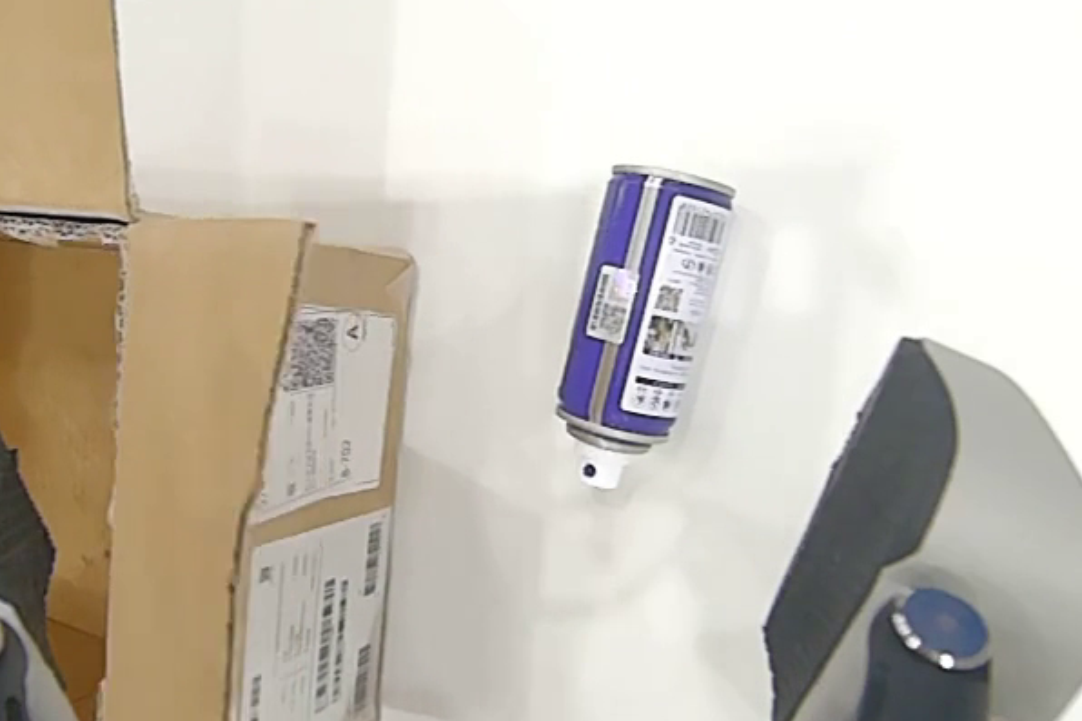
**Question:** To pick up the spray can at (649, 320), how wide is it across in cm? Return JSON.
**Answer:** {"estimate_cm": 4.5}

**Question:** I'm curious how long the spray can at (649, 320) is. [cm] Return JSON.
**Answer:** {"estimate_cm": 11.8}

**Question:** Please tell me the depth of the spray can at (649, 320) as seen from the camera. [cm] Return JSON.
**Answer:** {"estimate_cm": 30.1}

